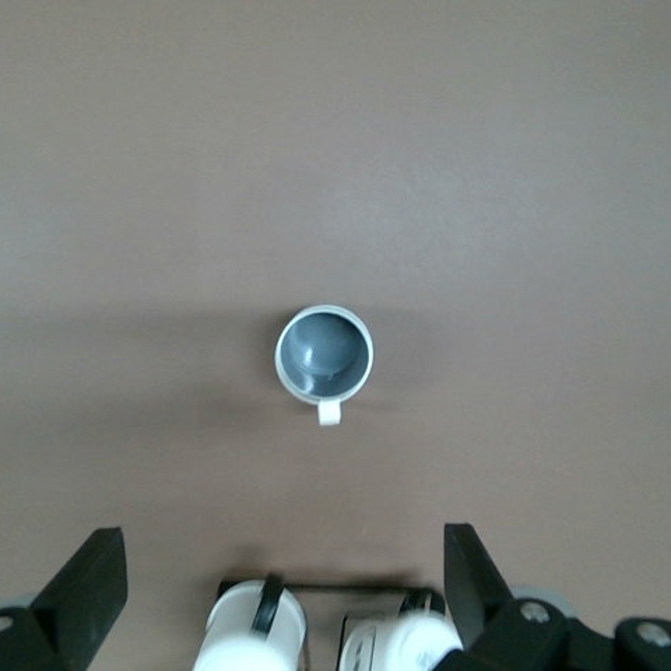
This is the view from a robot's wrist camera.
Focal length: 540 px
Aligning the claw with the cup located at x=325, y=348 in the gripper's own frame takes 1.9cm to the right and 0.4cm up.
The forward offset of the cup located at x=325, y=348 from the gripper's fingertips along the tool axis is 38.3cm.
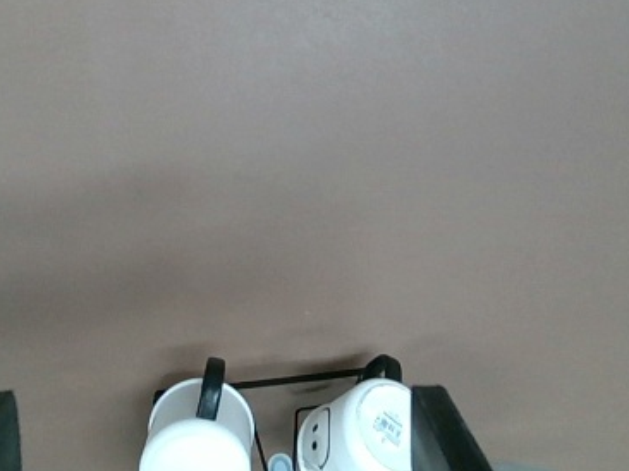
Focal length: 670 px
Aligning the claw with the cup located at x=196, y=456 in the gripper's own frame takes 3.5cm to the left and 21.0cm down.
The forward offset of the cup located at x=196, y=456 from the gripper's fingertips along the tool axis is 32.6cm.
